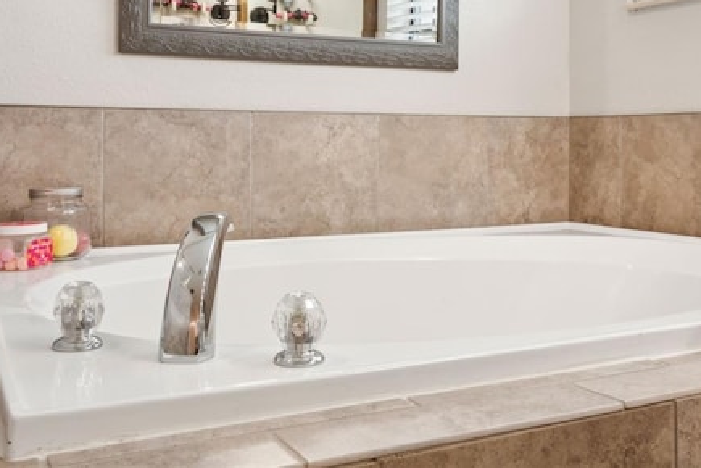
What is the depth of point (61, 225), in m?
1.725
